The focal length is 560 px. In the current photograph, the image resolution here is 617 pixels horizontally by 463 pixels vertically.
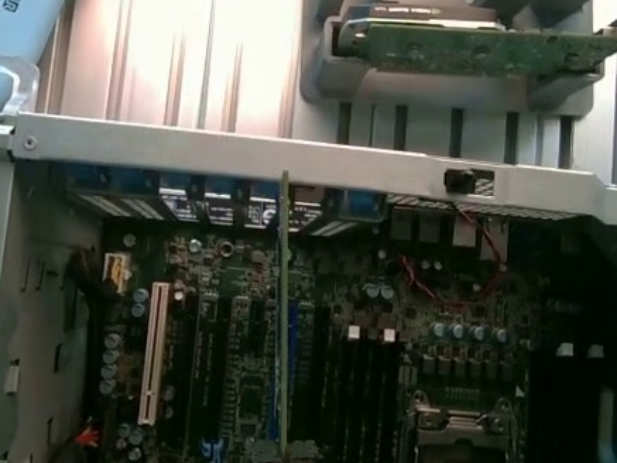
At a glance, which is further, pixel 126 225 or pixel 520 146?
pixel 520 146

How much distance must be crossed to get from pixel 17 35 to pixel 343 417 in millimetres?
312

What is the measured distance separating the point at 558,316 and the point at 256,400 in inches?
8.06

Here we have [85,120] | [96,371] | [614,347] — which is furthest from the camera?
[614,347]

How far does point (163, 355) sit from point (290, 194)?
0.492ft

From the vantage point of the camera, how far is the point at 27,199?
216mm

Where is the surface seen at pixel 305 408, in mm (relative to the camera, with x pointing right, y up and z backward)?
(-2, -111, -348)

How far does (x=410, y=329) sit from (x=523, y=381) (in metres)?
0.082

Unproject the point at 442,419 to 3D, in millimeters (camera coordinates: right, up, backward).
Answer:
(84, -120, -358)

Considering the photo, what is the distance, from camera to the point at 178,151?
0.673 ft

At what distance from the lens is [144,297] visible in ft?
1.102

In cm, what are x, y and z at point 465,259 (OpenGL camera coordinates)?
(10.1, -1.8, -37.0)

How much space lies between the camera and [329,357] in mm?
353

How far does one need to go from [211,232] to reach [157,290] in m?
0.050

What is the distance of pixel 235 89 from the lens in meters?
0.380

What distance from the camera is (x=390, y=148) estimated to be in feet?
1.294

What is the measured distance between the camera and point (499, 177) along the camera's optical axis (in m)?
0.222

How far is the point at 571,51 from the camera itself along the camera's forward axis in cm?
34.4

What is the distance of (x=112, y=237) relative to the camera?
34.2cm

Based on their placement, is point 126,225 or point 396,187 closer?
point 396,187

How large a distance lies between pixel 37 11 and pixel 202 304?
20.9 cm

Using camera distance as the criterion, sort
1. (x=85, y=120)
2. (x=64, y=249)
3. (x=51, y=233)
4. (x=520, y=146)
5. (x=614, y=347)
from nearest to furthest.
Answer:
(x=85, y=120) → (x=51, y=233) → (x=64, y=249) → (x=614, y=347) → (x=520, y=146)

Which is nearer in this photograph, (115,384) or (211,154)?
(211,154)
